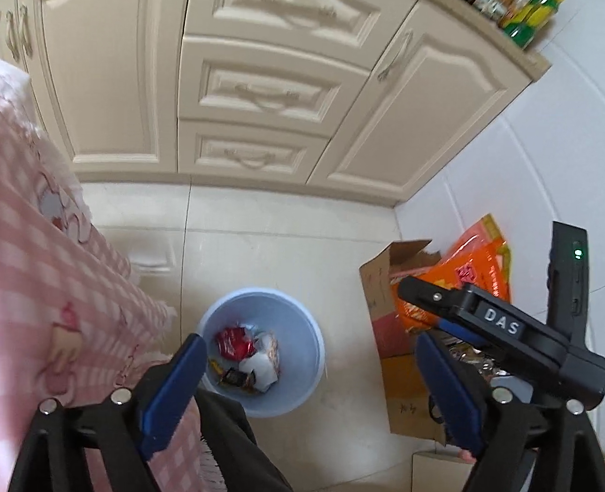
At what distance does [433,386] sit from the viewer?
0.293 ft

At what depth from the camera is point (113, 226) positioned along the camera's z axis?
2.482 ft

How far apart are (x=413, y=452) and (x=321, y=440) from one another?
35.2 cm

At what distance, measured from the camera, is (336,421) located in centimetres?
72.8

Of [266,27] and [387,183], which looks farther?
[387,183]

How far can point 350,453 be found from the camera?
69.3 centimetres

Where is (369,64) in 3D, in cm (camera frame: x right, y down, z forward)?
(14.3, -39.8, 53.1)

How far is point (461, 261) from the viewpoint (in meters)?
0.680

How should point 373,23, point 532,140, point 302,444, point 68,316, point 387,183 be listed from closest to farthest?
point 68,316 → point 373,23 → point 532,140 → point 302,444 → point 387,183

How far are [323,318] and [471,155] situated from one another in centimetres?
68.9

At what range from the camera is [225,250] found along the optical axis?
0.850 m

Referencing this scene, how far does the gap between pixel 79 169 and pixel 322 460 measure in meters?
1.137

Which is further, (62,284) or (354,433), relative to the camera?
(354,433)

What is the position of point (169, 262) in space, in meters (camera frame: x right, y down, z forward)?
(-0.384, 0.046, 0.776)

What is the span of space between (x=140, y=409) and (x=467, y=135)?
3.108 ft

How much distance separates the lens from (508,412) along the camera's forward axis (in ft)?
0.182

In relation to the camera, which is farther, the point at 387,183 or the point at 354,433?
the point at 387,183

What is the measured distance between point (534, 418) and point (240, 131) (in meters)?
0.763

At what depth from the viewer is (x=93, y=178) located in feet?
2.468

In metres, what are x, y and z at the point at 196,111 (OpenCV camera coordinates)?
(-0.255, -0.323, 0.609)

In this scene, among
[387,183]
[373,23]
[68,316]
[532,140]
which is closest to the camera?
[68,316]

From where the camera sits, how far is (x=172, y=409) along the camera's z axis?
0.076 m

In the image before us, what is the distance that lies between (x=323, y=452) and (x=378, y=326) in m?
0.424
